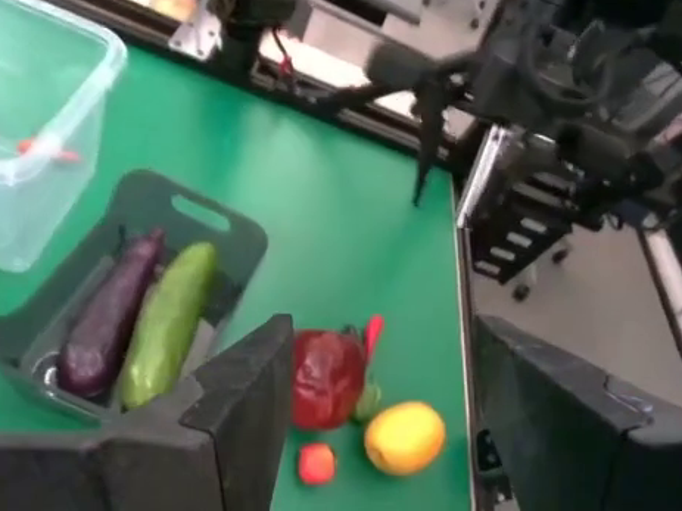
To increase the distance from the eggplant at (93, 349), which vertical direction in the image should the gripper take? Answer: up
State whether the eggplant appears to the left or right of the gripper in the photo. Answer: left
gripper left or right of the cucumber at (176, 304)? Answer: right
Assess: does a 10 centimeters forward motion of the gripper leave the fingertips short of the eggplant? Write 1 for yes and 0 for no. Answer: 1
